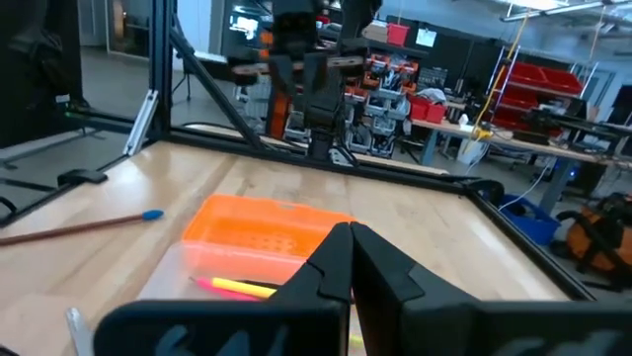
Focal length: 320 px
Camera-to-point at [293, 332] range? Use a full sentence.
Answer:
Looking through the camera, the point at [293, 332] is about 35 mm away.
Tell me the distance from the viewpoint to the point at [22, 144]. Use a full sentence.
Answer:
The camera depth at the point at [22, 144] is 2366 mm.
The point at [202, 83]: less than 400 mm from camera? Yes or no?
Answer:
no
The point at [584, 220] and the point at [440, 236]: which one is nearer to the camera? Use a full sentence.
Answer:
In this photo, of the point at [584, 220] and the point at [440, 236], the one closer to the camera is the point at [440, 236].
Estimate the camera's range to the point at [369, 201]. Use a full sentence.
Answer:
In this image, the depth of the point at [369, 201] is roughly 613 mm.
